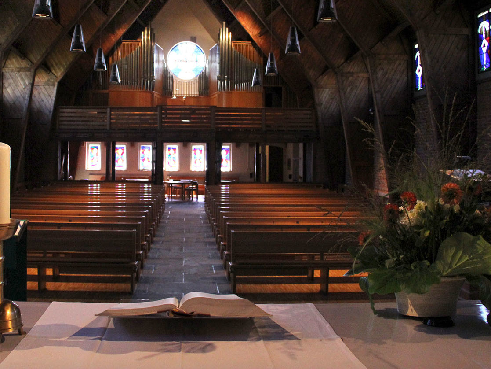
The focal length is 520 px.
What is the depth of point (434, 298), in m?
1.743
